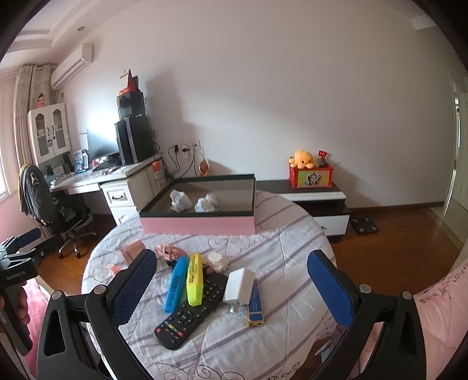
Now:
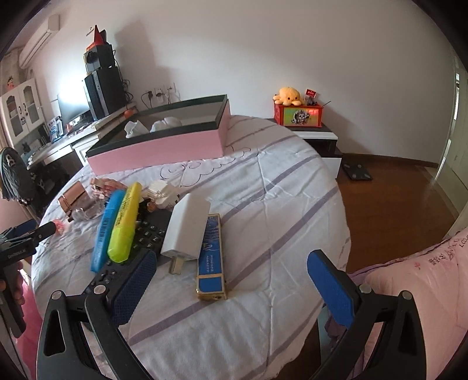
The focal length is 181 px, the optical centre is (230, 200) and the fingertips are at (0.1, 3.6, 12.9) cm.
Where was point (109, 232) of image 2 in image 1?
[182, 286]
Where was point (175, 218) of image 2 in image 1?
[232, 281]
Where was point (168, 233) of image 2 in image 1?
[228, 289]
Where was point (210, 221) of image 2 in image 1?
[253, 283]
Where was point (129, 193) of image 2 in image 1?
[194, 260]
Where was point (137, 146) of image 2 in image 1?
[188, 220]
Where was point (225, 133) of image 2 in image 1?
[255, 213]
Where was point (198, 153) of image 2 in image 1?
[237, 230]
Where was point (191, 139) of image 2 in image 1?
[232, 221]
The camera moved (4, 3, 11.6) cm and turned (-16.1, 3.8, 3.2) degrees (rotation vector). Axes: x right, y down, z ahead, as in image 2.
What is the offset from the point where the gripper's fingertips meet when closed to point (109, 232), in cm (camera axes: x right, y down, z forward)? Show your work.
Same point in image 1: (182, 286)
Lens distortion: too large to triangulate
Estimated depth ~ 15.8 cm
Right of the camera ~ -12.8 cm
Down from the camera ~ 3.5 cm
Offset = (right, down, depth) - fingertips = (-12.8, 3.5, 15.8) - (0.1, 3.6, 12.9) = (-12.9, -0.1, 2.9) cm
Between the fingers? no
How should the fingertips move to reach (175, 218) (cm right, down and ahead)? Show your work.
Same point in image 1: (232, 281)
Lens distortion: too large to triangulate
Estimated depth ~ 14.3 cm
Right of the camera ~ -4.6 cm
Down from the camera ~ 1.5 cm
Offset = (right, down, depth) - fingertips = (-4.6, 1.5, 14.3) - (0.1, 3.6, 12.9) = (-4.7, -2.1, 1.4) cm
Between the fingers? no
